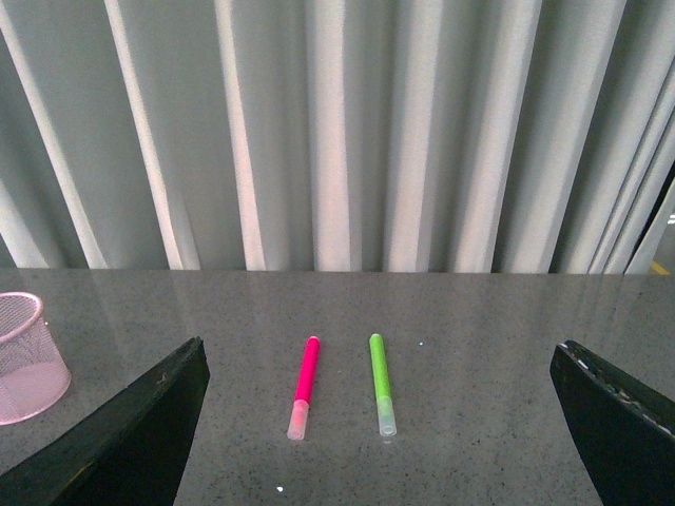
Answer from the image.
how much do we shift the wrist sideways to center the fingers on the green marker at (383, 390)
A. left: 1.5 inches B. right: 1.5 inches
B

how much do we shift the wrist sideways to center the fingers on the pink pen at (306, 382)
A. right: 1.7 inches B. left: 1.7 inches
B

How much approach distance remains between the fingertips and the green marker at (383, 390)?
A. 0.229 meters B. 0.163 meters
A

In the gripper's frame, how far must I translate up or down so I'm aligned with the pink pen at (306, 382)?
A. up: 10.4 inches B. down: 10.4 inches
B

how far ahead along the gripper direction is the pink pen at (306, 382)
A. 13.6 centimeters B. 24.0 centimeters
B

